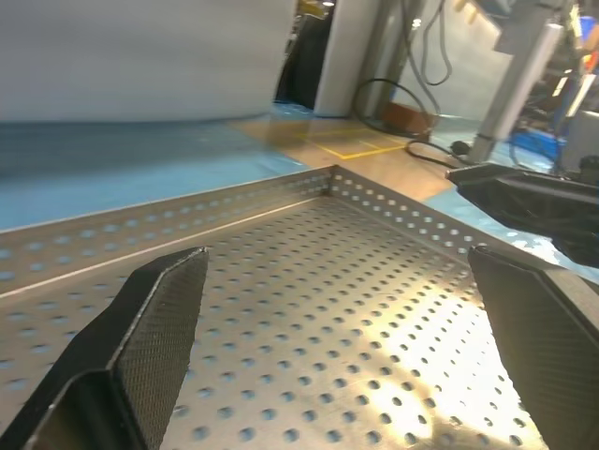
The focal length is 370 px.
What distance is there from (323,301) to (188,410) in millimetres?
118

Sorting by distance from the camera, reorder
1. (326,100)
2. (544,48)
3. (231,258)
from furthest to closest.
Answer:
(326,100) → (544,48) → (231,258)

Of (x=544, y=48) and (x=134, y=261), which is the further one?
(x=544, y=48)

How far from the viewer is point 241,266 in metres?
0.273

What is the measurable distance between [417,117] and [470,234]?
0.641 metres

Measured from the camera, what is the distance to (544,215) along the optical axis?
0.198 m

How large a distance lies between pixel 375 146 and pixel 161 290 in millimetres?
744

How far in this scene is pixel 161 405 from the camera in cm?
6.9

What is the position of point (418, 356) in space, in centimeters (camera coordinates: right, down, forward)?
(7.3, 8.1, 22.7)

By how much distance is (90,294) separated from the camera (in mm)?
213

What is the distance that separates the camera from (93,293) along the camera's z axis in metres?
0.215

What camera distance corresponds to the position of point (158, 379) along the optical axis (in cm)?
6.9

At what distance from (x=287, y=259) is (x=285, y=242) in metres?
0.028

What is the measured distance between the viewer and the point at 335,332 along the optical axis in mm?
230

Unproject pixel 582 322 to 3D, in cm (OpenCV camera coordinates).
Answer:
(4.8, 1.7, 6.3)

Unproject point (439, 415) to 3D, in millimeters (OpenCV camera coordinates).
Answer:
(72, 99, 189)

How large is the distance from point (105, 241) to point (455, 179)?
228 mm

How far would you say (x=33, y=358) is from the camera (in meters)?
0.169

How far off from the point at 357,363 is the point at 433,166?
0.606m

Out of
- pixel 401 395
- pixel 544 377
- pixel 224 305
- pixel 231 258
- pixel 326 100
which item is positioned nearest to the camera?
pixel 544 377

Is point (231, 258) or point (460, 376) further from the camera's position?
point (231, 258)

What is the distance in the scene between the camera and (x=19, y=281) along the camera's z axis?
0.206 meters

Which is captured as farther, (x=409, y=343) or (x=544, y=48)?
(x=544, y=48)
